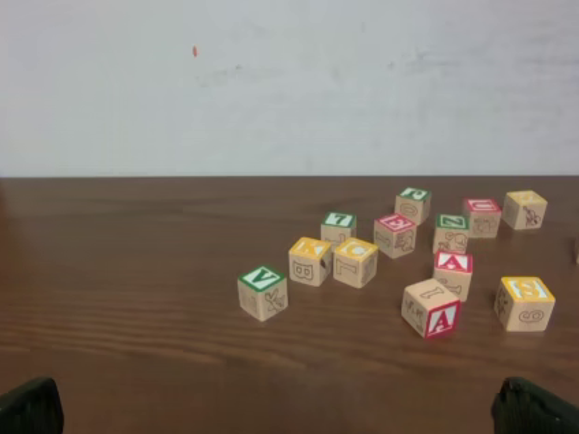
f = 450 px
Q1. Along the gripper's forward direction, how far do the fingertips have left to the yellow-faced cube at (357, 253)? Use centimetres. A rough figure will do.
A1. Roughly 27cm.

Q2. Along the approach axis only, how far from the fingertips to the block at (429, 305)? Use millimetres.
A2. Roughly 201mm.

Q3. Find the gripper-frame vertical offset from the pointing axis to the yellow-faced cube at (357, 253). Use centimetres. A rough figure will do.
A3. Down: 10cm.

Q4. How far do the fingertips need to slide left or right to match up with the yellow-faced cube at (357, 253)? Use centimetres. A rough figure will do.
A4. Right: 7cm.

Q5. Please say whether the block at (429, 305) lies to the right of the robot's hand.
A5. Yes.

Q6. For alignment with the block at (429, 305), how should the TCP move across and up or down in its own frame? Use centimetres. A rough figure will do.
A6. Right: 11cm / down: 11cm.

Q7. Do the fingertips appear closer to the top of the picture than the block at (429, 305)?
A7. No.

